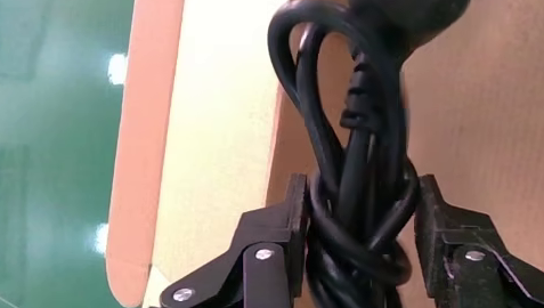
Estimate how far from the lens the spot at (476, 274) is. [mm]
107 mm.
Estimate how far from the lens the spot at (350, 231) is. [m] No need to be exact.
Somewhere near 0.15 m.
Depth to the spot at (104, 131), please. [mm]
It's roughly 482 mm from the lens.
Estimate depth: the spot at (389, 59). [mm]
Looks like 136 mm.
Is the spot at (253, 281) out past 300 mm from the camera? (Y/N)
N
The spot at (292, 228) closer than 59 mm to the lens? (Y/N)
N
